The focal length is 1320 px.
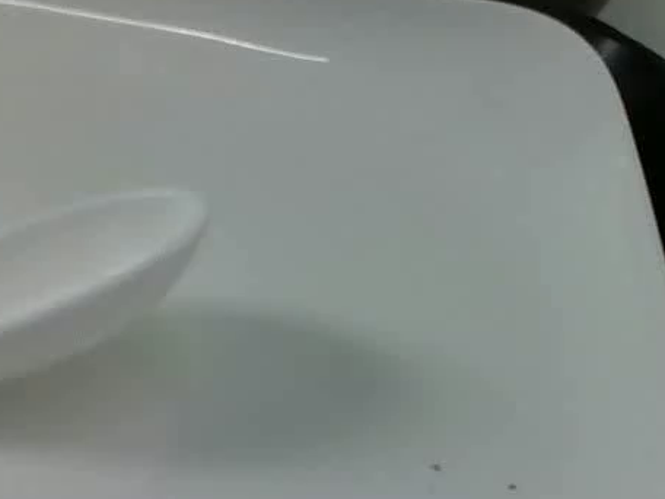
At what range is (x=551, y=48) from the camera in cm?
36.5

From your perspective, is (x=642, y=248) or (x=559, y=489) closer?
(x=559, y=489)

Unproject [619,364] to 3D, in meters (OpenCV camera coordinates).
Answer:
(0.064, 0.025, 0.289)

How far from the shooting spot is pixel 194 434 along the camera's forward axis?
0.834ft

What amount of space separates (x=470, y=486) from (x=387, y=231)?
75mm

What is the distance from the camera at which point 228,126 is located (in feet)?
1.07

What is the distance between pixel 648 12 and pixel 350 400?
8.07 inches

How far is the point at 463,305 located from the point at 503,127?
0.07 metres

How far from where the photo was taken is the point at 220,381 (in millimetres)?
266

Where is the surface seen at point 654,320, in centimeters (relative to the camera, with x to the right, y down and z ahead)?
(7.4, 1.6, 30.1)

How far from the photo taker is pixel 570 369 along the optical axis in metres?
0.29

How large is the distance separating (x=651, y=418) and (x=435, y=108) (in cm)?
10.9

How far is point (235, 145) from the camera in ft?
1.06

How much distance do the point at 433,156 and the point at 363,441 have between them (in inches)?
3.83

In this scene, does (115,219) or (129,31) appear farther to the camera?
(129,31)

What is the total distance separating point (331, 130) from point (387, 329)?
2.70 inches

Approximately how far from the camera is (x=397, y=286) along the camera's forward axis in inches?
11.64

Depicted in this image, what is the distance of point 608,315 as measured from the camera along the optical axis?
30.1 cm

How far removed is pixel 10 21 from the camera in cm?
34.1

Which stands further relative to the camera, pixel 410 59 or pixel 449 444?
pixel 410 59

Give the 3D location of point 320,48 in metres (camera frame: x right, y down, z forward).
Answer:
(-0.003, -0.053, 0.357)
